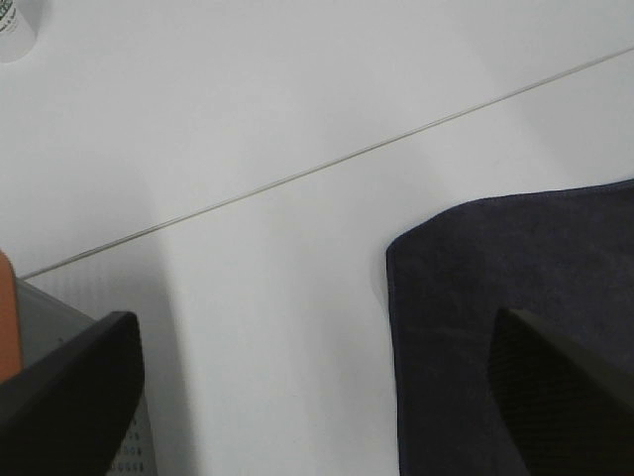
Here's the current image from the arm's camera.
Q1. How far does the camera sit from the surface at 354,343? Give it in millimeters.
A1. 387 millimeters.

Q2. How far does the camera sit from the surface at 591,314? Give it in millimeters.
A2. 366 millimeters.

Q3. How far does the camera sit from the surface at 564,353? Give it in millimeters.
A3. 94 millimeters.

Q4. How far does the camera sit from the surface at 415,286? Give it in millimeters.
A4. 396 millimeters.

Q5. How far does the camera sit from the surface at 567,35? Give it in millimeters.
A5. 482 millimeters.

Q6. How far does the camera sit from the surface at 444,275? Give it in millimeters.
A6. 396 millimeters.

